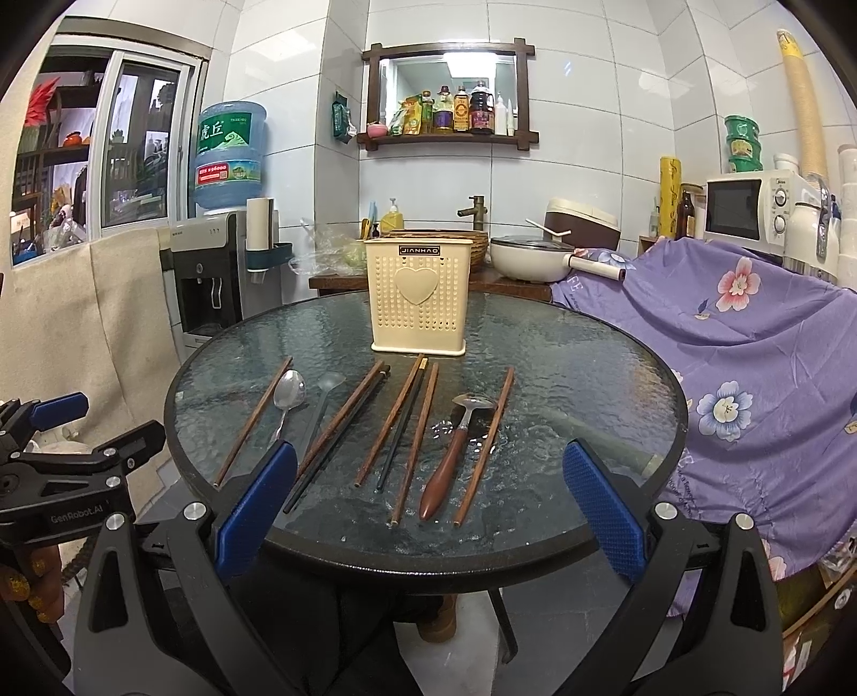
Prompt: If the arm was aimed at the metal spoon seen at 287,393 but stopped at the wooden-handled spoon seen at 451,461, on which side of its target did it miss, right or left? Answer in JSON.
Response: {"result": "right"}

Prompt: Which border of the frame, left or right, lies furthest from the metal spoon seen at 287,393? Answer in JSON.
Response: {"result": "right"}

Prompt: If a lamp at the camera lit two equally pale objects, which would get more light, the grey ladle or the wooden-handled spoon seen at 451,461? Answer in JSON.
Response: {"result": "the wooden-handled spoon"}

Prompt: If the only one of the grey ladle and the wooden-handled spoon seen at 451,461 left unmoved is the one nearest the lens, is the wooden-handled spoon seen at 451,461 left unmoved? Answer in JSON.
Response: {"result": "yes"}

